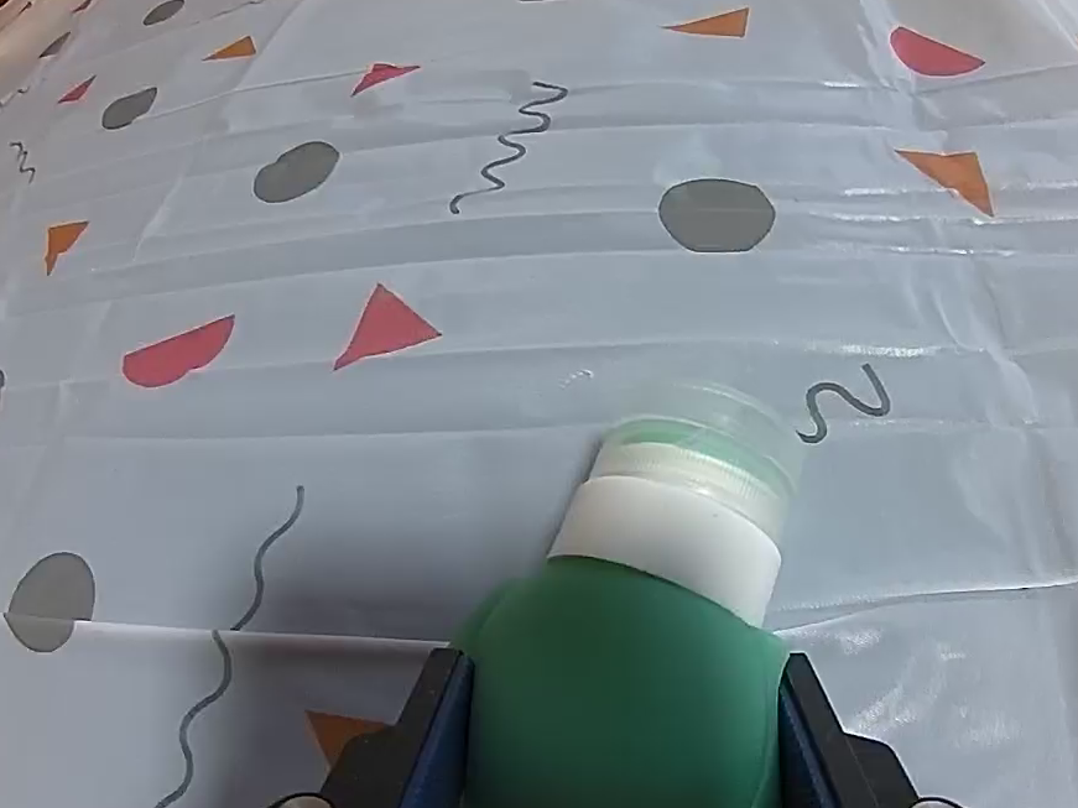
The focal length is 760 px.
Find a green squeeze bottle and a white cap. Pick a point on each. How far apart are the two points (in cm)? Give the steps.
Green squeeze bottle: at (616, 785), depth: about 9.3 cm
White cap: at (672, 525), depth: about 11.1 cm
Offset across the image: about 3.4 cm
Depth offset = 11.1 - 9.3 = 1.8 cm
Total distance = sqrt(offset across the image^2 + depth offset^2) = sqrt(3.4^2 + 1.8^2) = 3.8 cm
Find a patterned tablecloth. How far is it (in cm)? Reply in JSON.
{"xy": [746, 129], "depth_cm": 21.4}
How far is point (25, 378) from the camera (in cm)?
18.9
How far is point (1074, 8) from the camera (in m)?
0.235
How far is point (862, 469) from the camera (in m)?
0.152
